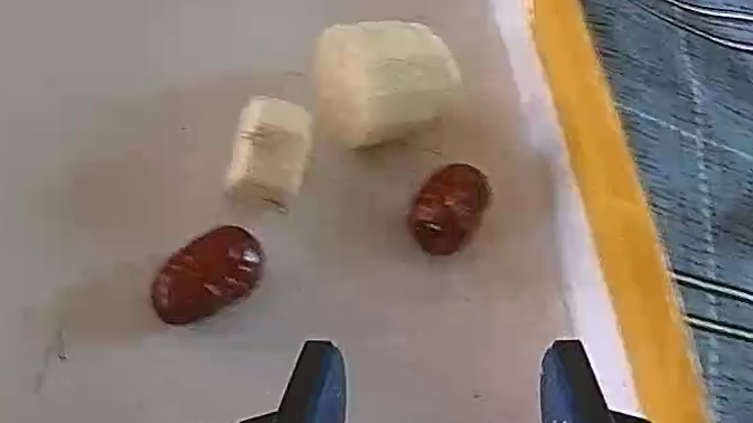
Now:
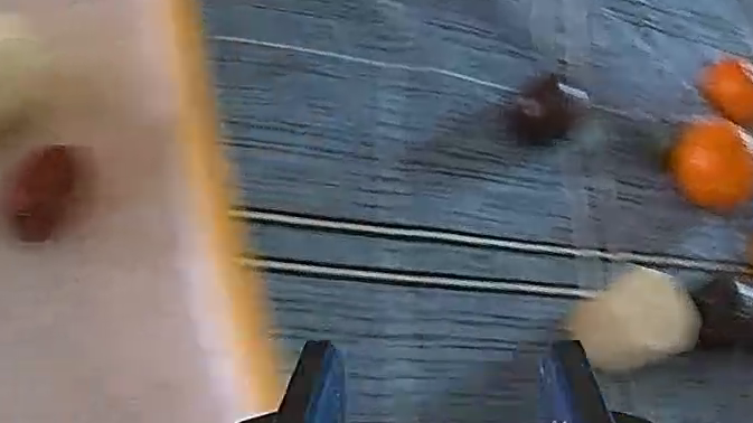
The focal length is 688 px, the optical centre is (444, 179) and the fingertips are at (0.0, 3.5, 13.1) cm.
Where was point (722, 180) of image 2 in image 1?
out of view
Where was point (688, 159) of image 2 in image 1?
out of view
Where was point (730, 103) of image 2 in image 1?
out of view
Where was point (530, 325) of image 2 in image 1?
out of view
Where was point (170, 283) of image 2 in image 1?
[559, 317]
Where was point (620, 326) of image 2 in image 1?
out of view
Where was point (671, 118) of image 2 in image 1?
out of view
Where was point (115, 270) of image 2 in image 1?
[505, 296]
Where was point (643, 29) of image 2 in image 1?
out of view
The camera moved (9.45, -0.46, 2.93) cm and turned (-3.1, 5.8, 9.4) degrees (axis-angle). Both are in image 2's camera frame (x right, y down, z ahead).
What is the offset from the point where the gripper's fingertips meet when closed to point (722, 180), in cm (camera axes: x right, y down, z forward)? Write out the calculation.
Same point in image 1: out of view, so can't triangulate
Depth by eye ~ 25.9 cm
Right of the camera ~ 11.1 cm
Down from the camera ~ 0.0 cm
From the fingertips = (right, down, depth) - fingertips = (11.1, 0.0, 25.9) - (0.0, 3.5, 13.1) = (11.1, -3.5, 12.8) cm
Between the fingers? no
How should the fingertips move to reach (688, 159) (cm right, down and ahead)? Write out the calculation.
Same point in image 1: out of view, so can't triangulate
Depth by eye ~ 26.5 cm
Right of the camera ~ 9.8 cm
Down from the camera ~ -0.8 cm
From the fingertips = (right, down, depth) - fingertips = (9.8, -0.8, 26.5) - (0.0, 3.5, 13.1) = (9.8, -4.3, 13.4) cm
Between the fingers? no
